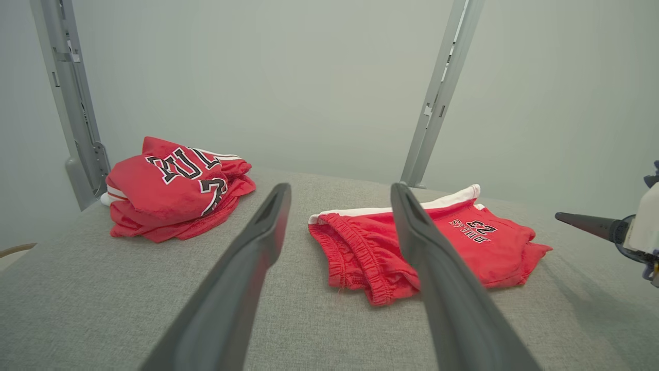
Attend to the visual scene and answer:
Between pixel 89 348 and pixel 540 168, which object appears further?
pixel 540 168

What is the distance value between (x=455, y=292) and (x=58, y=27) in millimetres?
979

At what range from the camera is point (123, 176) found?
28.3 cm

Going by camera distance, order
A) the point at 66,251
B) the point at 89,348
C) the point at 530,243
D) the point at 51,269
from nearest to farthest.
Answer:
1. the point at 89,348
2. the point at 51,269
3. the point at 66,251
4. the point at 530,243

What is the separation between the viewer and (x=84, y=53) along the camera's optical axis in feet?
2.155

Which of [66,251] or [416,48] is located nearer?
[66,251]

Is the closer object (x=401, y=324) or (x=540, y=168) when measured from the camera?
(x=401, y=324)

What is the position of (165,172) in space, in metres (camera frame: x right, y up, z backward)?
(-0.191, 0.006, -0.291)

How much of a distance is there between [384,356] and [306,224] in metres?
0.182

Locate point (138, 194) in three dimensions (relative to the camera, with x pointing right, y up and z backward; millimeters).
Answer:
(-198, -17, -257)

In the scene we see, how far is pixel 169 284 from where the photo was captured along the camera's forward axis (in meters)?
0.246

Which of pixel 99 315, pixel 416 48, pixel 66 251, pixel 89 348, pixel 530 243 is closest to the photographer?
pixel 89 348

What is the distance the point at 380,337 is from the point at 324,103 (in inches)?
24.70

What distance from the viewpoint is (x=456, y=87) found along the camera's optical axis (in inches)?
28.29

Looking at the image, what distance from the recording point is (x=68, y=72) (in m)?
0.620

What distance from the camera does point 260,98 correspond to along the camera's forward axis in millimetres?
728

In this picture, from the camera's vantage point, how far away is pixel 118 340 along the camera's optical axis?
196 millimetres

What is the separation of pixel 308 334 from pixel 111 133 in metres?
0.899

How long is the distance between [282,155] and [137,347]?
64.4 cm

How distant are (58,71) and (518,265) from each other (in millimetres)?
1018

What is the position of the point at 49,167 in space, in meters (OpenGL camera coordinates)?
(-0.681, 0.024, -0.579)

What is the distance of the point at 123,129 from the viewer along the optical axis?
2.490 feet

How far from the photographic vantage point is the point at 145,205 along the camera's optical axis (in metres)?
0.250
